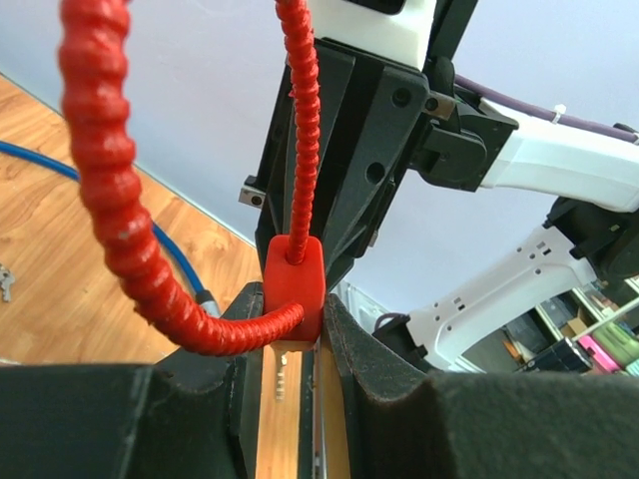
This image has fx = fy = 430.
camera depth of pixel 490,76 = 26.5 inches.
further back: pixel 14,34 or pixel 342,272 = Pixel 14,34.
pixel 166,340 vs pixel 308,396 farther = Pixel 308,396.
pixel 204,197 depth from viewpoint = 30.2 inches.
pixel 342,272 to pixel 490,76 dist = 22.7 inches.
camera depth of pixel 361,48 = 7.4 inches.
